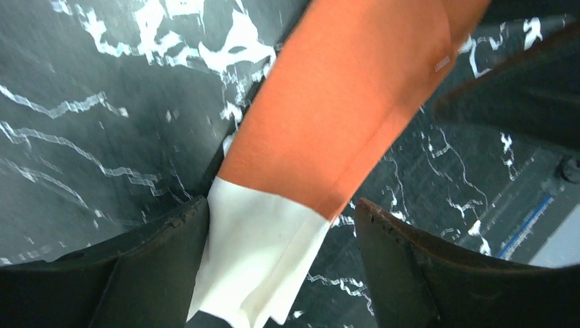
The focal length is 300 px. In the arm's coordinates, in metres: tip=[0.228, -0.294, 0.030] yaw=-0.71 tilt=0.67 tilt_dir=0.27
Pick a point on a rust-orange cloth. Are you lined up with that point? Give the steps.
Rust-orange cloth: at (365, 61)
Going straight down, the gripper lands at: (277, 199)
Offset right in the image ≈ 0.048 m
Offset up in the image ≈ 0.067 m
Image right, in the arm's axes = (cos(yaw), sin(yaw)) = (cos(-0.71), sin(-0.71)) = (0.758, -0.652)
Image up, in the arm's axes = (-sin(yaw), cos(yaw)) = (0.652, 0.758)
Move = offset right × image right + offset up × image up = 0.048 × (0.758, -0.652) + 0.067 × (0.652, 0.758) = (0.080, 0.019) m
Goal = tip + move = (0.228, -0.294) + (0.080, 0.019) = (0.308, -0.275) m
Length of the move = √(0.080² + 0.019²) = 0.082 m
Lined up (within 0.02 m)? 0.082 ≥ 0.02, so no
